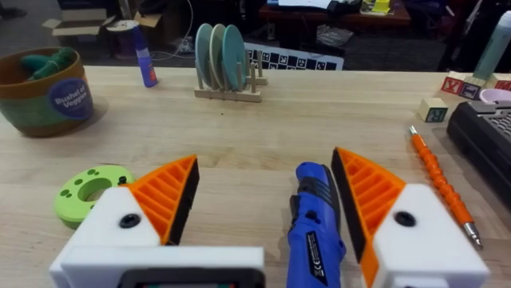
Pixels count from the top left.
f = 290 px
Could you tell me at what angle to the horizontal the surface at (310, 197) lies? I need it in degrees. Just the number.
15

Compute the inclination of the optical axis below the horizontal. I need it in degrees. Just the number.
40

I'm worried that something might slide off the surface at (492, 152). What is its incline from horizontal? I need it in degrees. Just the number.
89

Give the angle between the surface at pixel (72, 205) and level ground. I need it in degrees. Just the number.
1

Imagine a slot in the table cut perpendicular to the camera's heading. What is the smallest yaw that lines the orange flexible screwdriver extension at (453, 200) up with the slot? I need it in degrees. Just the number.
89

